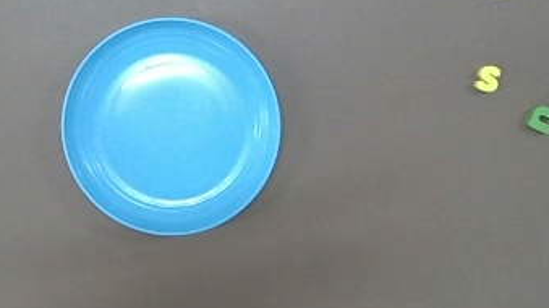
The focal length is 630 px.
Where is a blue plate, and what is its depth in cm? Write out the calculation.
Pixel: (172, 120)
Opposite edges: (62, 126), (279, 126)
Size in the image = 279 - 62 = 217 px
True size ≈ 19.6 cm
Depth = focal length * true size / size in the image = 630 * 19.6 / 217 = 56.9 cm
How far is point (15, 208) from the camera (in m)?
0.595
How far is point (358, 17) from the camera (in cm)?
58.1
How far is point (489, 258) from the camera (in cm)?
60.9
